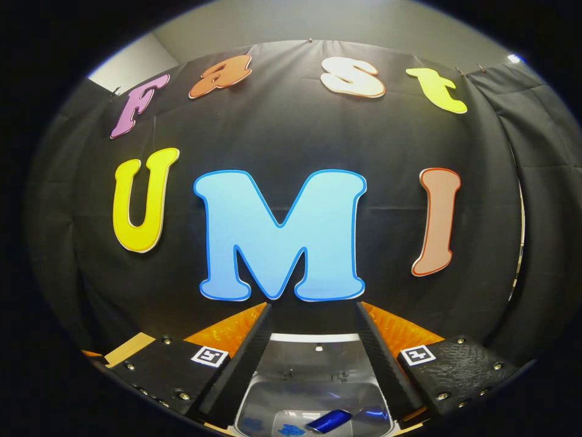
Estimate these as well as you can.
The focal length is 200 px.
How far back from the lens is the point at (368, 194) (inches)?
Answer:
It's 14.4 inches away.
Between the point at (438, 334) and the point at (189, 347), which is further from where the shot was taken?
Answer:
The point at (438, 334), by depth.
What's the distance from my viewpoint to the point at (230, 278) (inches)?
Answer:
The camera is 14.1 inches from the point at (230, 278).
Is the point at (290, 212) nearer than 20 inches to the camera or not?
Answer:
Yep.
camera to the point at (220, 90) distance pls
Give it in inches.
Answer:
Looks like 16.7 inches.
